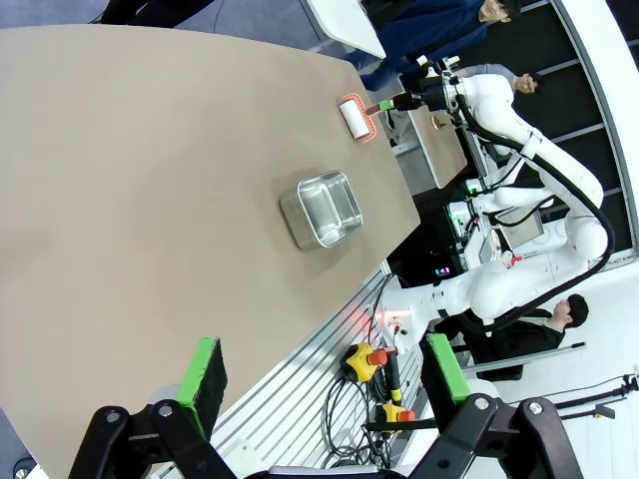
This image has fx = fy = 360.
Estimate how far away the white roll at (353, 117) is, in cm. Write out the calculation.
Physical size ≈ 10.8 cm
Endpoints: (345, 101), (363, 136)
Size in pixels = √((363 - 345)² + (136 - 101)²) = 39 px
Depth = focal length · physical size / size in pixels = 360 · 10.8 / 39 = 99.7 cm
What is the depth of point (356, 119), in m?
0.938
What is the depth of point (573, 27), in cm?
259.5
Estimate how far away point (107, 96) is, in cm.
40.5
